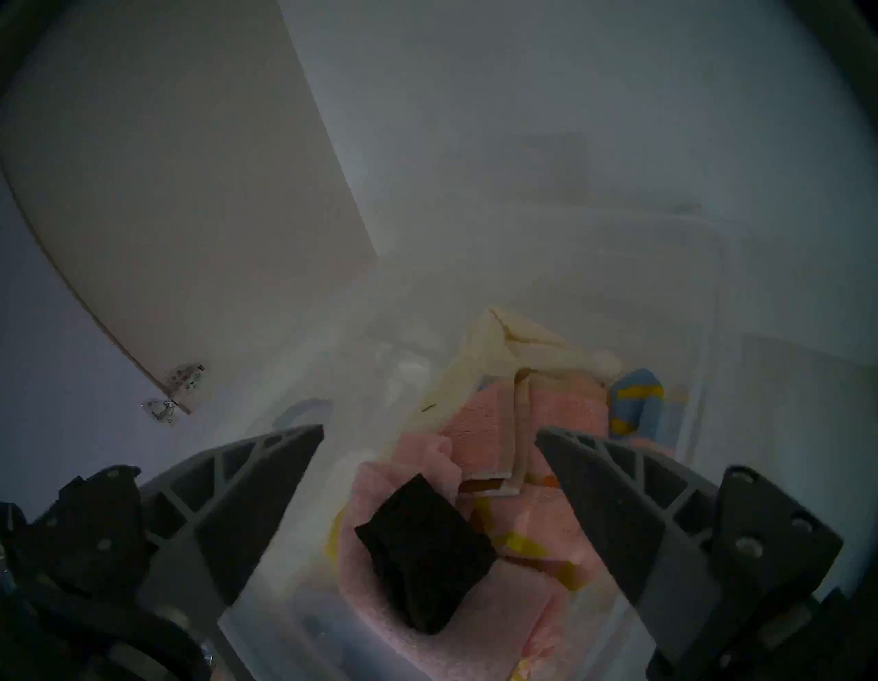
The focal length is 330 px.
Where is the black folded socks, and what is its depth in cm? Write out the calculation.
Location: (423, 547)
Opposite edges: (374, 512), (464, 597)
Apparent size = sqrt((464 - 374)^2 + (597 - 512)^2) = 124 px
Physical size ≈ 8.9 cm
Distance from the camera = focal length * physical size / apparent size = 330 * 8.9 / 124 = 23.7 cm
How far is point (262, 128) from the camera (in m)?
0.52
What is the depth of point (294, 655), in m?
0.26
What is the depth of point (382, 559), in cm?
22.8
